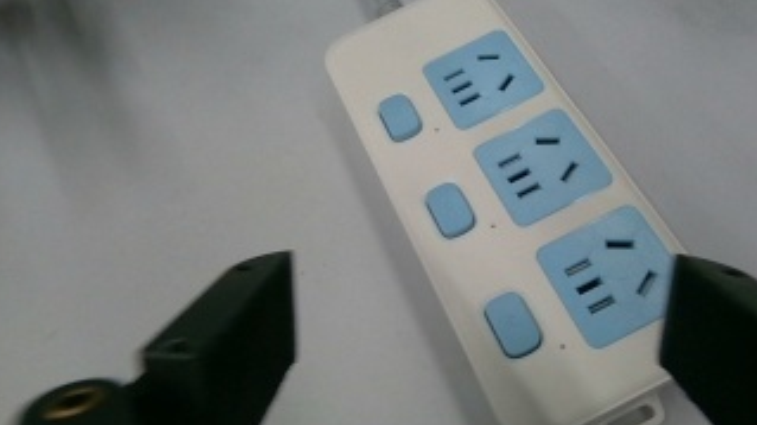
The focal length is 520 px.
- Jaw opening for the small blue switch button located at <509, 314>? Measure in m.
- 0.011 m
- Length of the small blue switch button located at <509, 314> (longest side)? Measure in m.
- 0.018 m
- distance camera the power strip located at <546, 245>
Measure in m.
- 0.155 m
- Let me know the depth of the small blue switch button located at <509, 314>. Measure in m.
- 0.149 m
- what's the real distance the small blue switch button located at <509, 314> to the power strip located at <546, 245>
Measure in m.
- 0.024 m
